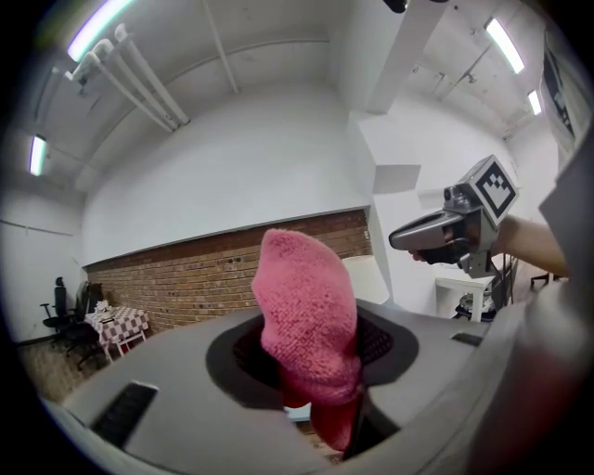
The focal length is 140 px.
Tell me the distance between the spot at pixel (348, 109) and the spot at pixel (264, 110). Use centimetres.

Best guess: 80.1 cm.

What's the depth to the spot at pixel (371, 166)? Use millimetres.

That's 795 mm.

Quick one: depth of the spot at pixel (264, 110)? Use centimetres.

That's 103.0 cm.

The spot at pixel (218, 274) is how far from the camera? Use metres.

I'd say 1.006 m.

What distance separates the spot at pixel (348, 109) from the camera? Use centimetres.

Somewhere near 103.8 cm.

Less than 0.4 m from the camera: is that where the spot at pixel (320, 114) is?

no

